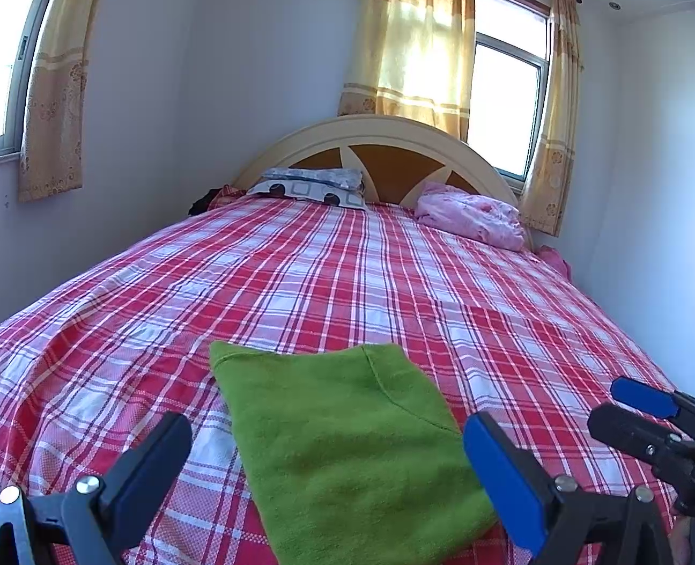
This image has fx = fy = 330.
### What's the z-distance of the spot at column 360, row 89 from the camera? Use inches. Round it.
Approximately 65 in.

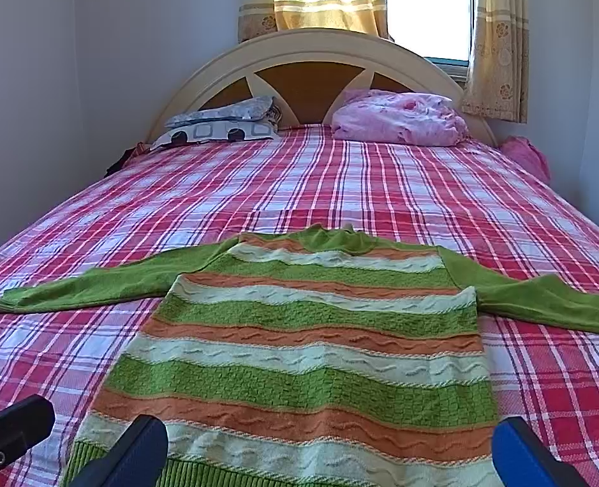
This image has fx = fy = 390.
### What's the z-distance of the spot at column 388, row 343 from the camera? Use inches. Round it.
Approximately 15 in.

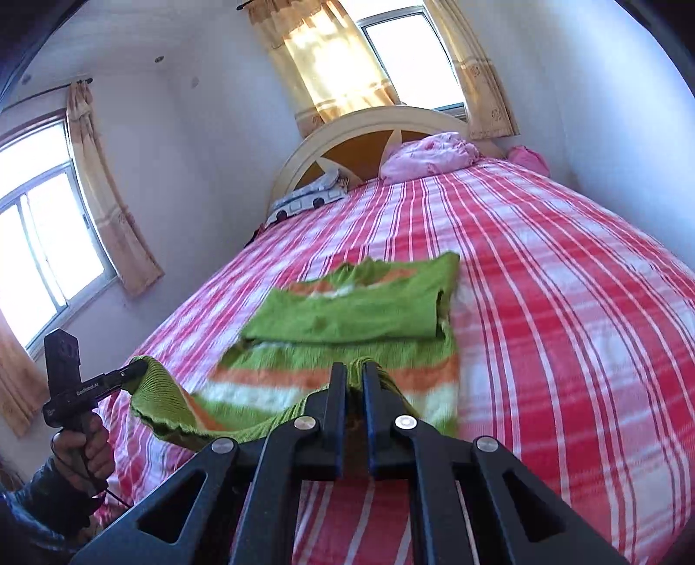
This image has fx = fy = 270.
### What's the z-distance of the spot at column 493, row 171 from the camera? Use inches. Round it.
Approximately 37 in.

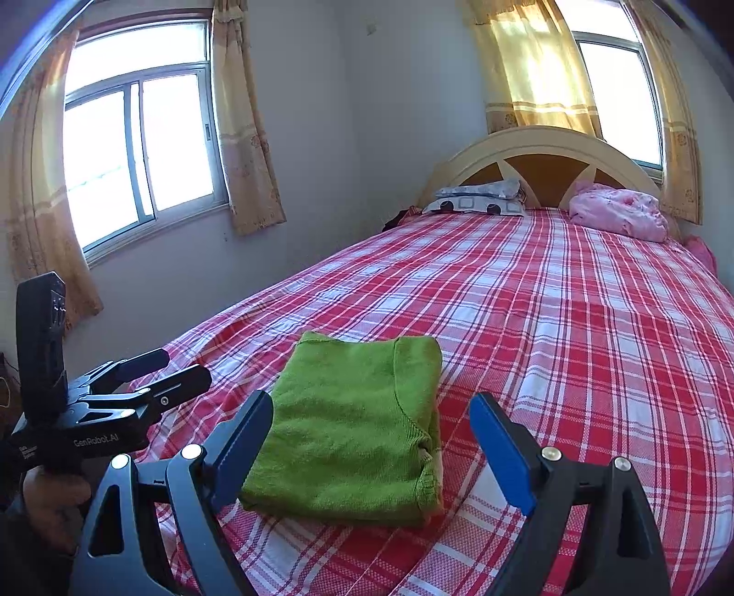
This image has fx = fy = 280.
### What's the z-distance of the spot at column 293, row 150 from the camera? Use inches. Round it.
Approximately 61 in.

